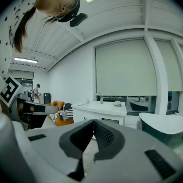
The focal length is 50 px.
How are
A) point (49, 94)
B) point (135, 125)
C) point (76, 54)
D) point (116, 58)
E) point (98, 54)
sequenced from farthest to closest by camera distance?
point (49, 94) → point (76, 54) → point (98, 54) → point (116, 58) → point (135, 125)

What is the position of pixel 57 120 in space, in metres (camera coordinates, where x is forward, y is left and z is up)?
(1.124, 0.862, -0.707)

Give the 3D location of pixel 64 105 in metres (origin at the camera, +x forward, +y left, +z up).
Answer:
(1.893, 1.007, -0.542)

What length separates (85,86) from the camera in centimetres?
149.4

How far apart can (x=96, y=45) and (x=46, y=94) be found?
11.321 ft

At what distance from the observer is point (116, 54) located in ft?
3.883

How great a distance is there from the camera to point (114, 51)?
1.202 meters

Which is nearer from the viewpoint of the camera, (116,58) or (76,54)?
(116,58)

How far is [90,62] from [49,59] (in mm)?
2205

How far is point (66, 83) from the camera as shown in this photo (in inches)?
77.01

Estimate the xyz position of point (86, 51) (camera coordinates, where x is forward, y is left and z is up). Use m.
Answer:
(1.488, 0.180, 1.284)

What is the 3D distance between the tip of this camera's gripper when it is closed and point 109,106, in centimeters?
99.1

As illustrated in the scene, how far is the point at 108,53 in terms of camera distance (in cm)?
130.3

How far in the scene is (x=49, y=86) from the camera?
119.33 inches

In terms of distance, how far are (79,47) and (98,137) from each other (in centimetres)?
238.1

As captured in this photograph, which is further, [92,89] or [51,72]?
[51,72]

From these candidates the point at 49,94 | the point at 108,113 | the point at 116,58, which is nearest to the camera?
the point at 108,113

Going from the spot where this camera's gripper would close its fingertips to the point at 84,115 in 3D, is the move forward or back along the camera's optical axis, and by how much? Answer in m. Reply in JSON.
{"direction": "forward", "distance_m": 0.829}

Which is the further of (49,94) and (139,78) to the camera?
(49,94)

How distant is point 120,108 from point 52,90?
3248 mm

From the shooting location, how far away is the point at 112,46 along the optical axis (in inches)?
48.13

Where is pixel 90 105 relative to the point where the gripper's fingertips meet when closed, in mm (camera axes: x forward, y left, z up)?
(1059, 29, -259)

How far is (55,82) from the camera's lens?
2.503 m

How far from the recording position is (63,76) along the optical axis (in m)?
2.093

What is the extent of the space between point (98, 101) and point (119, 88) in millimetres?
725

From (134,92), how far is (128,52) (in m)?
1.024

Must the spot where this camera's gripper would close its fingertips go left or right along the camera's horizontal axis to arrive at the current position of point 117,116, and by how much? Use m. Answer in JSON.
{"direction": "right", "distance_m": 0.351}
